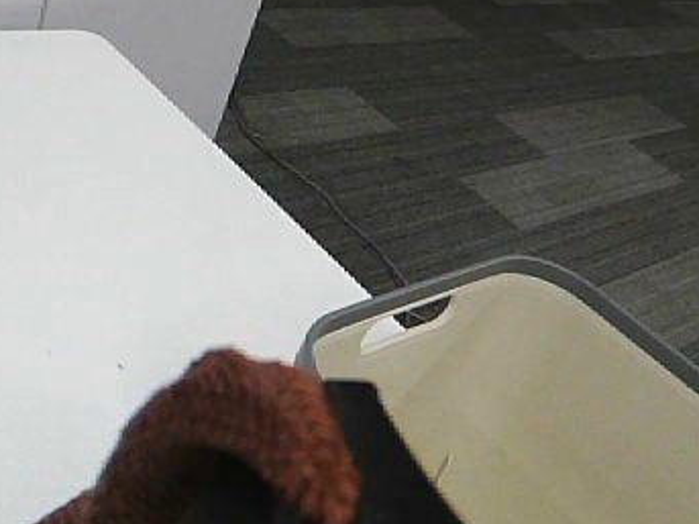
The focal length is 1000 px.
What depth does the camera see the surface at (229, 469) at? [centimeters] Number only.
9.6
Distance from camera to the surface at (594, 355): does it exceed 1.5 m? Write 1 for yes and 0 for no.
0
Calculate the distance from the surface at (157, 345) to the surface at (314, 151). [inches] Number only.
81.0
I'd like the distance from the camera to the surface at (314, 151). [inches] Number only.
110.7
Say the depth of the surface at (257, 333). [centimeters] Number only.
84.7
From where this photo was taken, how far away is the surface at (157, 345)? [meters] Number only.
0.790
